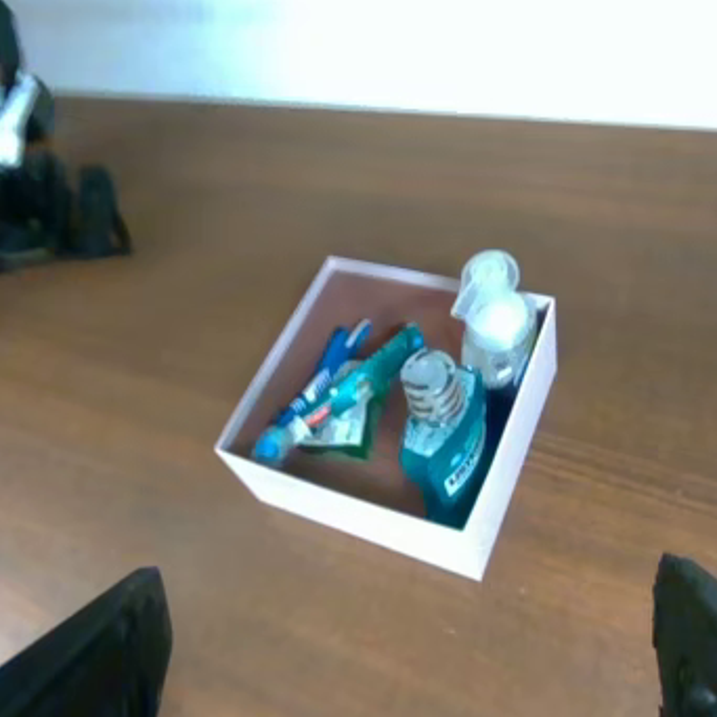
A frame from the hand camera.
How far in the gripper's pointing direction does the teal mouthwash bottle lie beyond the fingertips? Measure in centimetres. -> 27.7 cm
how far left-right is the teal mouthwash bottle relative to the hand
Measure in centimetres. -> 3.4 cm to the right
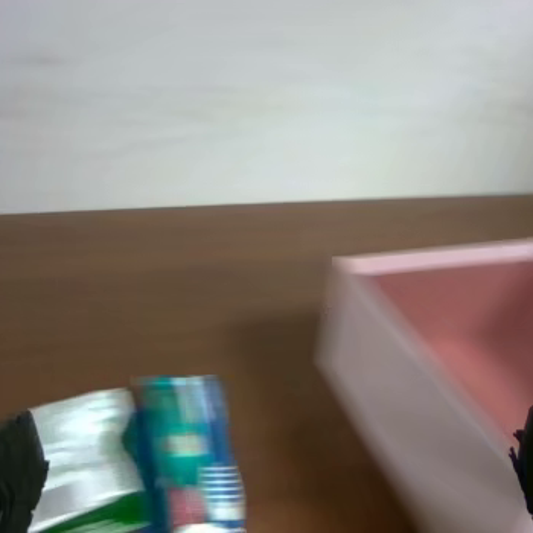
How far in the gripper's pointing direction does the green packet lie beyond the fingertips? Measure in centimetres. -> 8.7 cm
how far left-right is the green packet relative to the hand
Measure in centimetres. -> 9.0 cm to the left
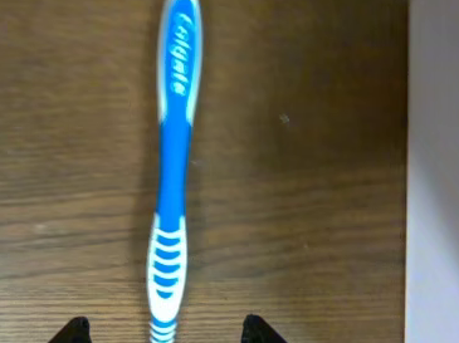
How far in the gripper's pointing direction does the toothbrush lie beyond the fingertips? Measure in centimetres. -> 8.0 cm
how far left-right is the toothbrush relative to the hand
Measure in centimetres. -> 0.5 cm to the right
